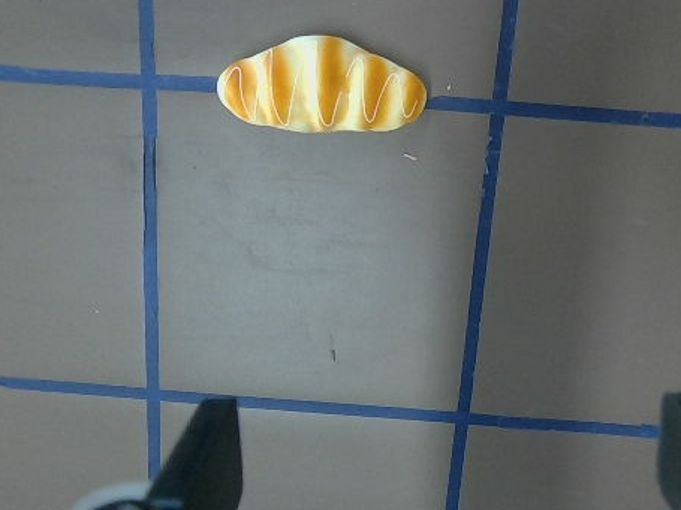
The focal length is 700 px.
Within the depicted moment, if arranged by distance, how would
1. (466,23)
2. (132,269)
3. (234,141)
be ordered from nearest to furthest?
1. (466,23)
2. (234,141)
3. (132,269)

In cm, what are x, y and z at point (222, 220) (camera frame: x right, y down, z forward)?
(-8.5, -2.5, 51.4)

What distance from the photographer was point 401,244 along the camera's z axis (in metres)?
0.506

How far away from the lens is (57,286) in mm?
542

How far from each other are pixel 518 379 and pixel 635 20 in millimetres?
270

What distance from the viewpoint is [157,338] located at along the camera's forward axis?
1.796 ft

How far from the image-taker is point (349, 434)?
556 millimetres

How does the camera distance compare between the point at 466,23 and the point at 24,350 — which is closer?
the point at 466,23

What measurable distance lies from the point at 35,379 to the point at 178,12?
303 mm

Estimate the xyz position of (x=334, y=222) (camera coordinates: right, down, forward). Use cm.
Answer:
(-0.4, -2.4, 50.6)

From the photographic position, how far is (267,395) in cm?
55.3

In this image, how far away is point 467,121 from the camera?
1.559 ft

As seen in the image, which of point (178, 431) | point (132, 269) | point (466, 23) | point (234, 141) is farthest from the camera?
point (178, 431)

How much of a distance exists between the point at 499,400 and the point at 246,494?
0.720 ft

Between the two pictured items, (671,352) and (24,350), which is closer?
(671,352)

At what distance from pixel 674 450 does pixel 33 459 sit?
567 millimetres

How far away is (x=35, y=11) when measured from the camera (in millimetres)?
484

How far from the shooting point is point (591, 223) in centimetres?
48.7

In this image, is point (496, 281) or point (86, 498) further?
point (86, 498)

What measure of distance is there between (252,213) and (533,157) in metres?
0.204

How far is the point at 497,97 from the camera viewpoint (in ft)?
1.537

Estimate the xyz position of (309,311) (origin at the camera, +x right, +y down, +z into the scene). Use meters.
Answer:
(-0.023, 0.042, 0.529)

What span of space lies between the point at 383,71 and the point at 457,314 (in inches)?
7.37
